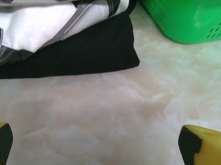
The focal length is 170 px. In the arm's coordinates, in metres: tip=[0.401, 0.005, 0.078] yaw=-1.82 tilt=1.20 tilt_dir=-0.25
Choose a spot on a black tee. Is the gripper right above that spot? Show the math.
Black tee: at (83, 52)
Spot straight below the gripper: (94, 163)
Error right in the picture ≈ -0.012 m
Error up in the picture ≈ 0.107 m
Picture right, in the arm's axes = (cos(yaw), sin(yaw)) = (cos(-1.82), sin(-1.82)) = (-0.247, -0.969)
Picture up, in the arm's axes = (-sin(yaw), cos(yaw)) = (0.969, -0.247)
Move = error right * picture right + error up * picture up = -0.012 * (-0.247, -0.969) + 0.107 * (0.969, -0.247) = (0.107, -0.015) m
Target = tip + move = (0.401, 0.005) + (0.107, -0.015) = (0.508, -0.010) m
Distance to move = sqrt(0.107^2 + (-0.015)^2) = 0.108 m
Lined up (within 0.02 m)? 0.108 >= 0.02, so no
